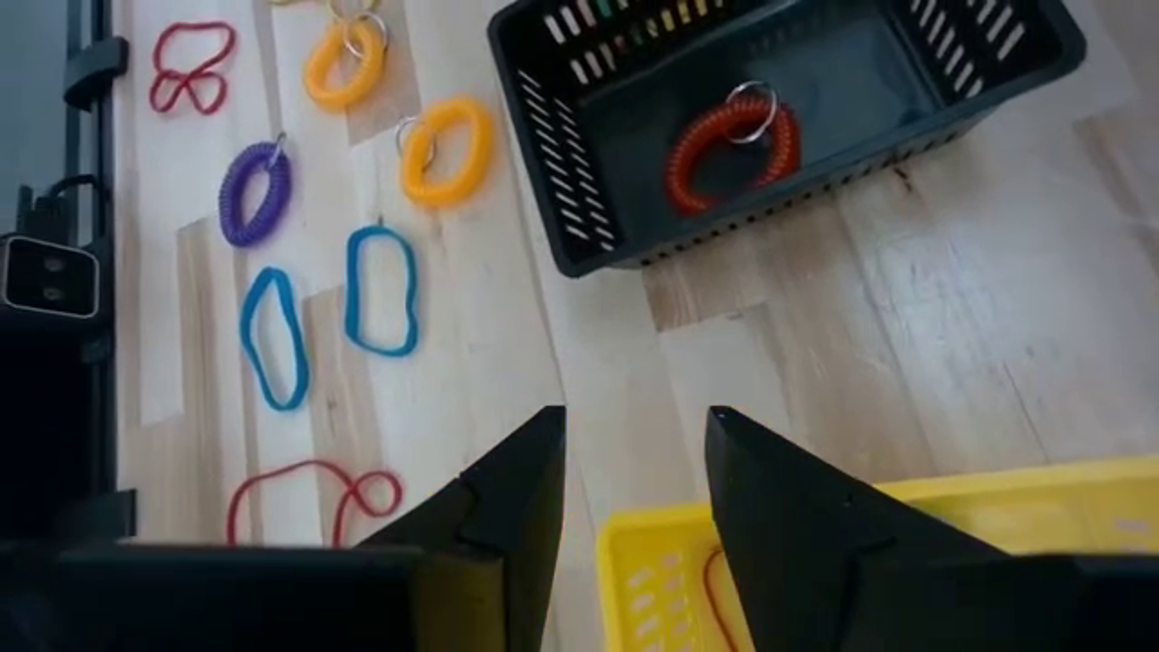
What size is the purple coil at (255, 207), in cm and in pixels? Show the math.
Real size ≈ 5.8 cm
Edges: (255, 143), (255, 243)
Size in pixels = 243 - 143 = 100 px
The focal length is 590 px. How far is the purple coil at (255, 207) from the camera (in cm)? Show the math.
Depth = focal length * real size / size in pixels = 590 * 5.8 / 100 = 34.2 cm
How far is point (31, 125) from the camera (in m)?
0.423
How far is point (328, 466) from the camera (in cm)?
27.8
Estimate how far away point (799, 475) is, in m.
0.075
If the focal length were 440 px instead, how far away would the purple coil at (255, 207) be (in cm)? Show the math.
Depth = focal length * real size / size in pixels = 440 * 5.8 / 100 = 25.5 cm
